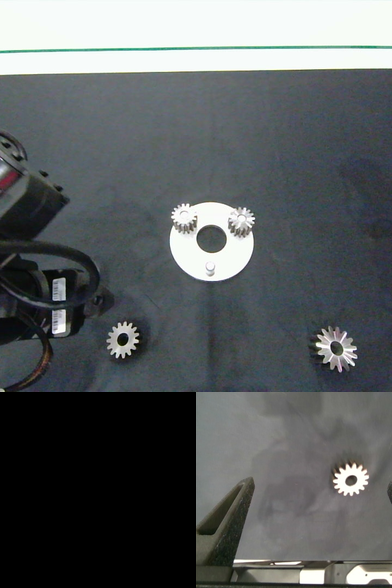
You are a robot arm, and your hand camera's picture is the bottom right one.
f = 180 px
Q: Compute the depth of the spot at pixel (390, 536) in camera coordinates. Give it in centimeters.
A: Its depth is about 27.8 centimeters.
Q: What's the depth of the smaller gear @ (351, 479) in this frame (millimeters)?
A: I'd estimate 214 millimeters.
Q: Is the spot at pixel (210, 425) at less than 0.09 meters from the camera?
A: Nope
